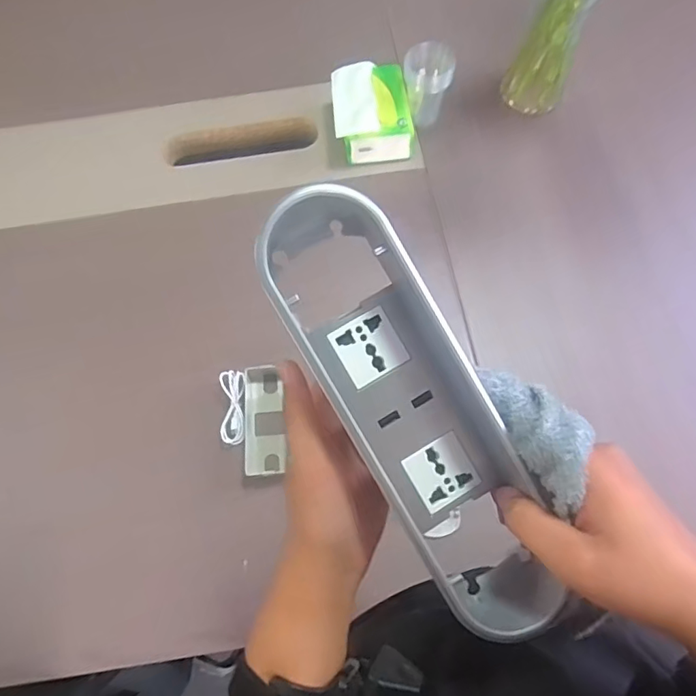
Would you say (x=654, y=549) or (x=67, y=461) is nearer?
(x=654, y=549)

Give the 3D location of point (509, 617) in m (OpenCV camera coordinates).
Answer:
(0.090, 0.149, 0.294)

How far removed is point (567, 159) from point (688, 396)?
0.412 meters

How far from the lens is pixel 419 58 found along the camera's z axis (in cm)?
80.0

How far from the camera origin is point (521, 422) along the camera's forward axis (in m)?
0.272

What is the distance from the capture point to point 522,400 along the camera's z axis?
0.280 meters

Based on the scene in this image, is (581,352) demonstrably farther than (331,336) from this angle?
Yes

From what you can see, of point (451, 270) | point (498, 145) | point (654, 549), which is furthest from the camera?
point (498, 145)

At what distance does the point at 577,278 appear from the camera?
75.1 centimetres

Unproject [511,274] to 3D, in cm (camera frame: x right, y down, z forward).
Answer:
(23.3, -10.5, 75.5)

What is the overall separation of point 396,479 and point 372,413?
1.57 inches

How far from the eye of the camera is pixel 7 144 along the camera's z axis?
102.1cm

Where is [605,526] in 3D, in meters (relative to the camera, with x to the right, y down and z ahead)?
(0.124, 0.086, 0.256)

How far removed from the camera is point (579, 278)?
2.467ft

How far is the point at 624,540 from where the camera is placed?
0.827 ft

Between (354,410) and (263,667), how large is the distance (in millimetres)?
146

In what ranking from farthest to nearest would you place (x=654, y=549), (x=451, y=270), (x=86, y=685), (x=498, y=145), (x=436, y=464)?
(x=498, y=145) → (x=451, y=270) → (x=86, y=685) → (x=436, y=464) → (x=654, y=549)

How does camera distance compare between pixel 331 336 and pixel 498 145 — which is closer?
pixel 331 336

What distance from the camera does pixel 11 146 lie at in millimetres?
1015

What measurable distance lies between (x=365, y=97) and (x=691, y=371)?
609 millimetres

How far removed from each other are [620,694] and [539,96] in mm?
840

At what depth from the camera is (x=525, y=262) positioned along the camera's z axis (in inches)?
30.00

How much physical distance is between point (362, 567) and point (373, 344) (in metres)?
0.127
